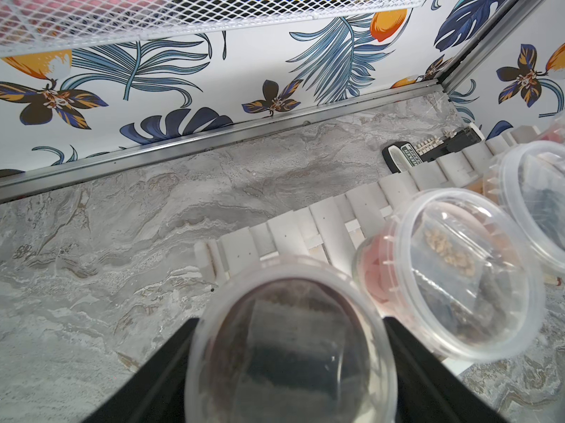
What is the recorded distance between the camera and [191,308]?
393 millimetres

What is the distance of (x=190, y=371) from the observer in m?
0.079

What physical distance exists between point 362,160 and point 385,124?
119 mm

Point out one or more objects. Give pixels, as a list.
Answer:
- seed container (289, 348)

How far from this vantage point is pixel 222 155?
47.2 centimetres

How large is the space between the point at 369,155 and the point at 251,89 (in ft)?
0.928

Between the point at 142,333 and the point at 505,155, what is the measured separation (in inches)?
18.20

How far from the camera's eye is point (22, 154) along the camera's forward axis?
40.2 centimetres

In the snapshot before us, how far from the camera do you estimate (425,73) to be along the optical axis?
601 millimetres

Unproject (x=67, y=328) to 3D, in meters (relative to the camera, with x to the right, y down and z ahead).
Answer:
(-0.310, 0.158, 0.367)

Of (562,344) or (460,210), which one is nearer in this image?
(460,210)

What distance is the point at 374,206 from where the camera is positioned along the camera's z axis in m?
0.176

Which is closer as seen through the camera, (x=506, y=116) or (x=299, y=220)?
(x=299, y=220)

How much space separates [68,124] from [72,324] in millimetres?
285

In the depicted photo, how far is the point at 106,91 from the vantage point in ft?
1.149

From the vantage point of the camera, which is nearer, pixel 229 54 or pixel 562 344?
pixel 229 54

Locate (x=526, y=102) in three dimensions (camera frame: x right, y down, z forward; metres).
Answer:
(0.567, -0.236, 0.513)

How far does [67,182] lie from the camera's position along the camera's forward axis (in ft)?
1.393
